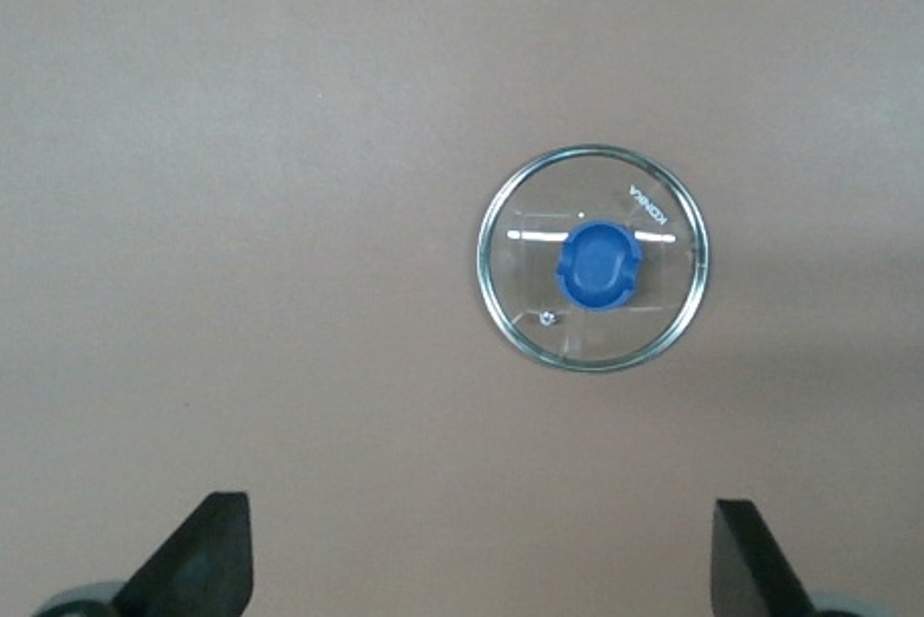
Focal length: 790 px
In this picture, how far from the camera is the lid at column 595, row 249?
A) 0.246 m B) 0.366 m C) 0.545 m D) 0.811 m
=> C)
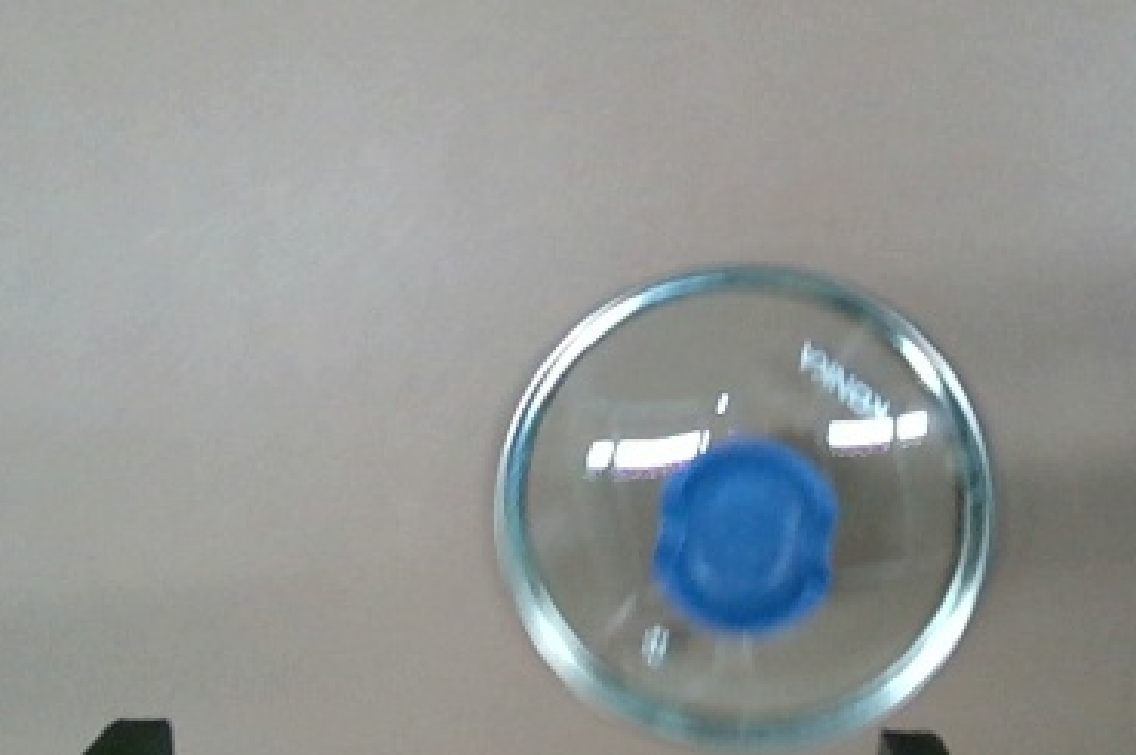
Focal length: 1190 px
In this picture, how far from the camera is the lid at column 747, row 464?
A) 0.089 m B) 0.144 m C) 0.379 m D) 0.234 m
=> C)
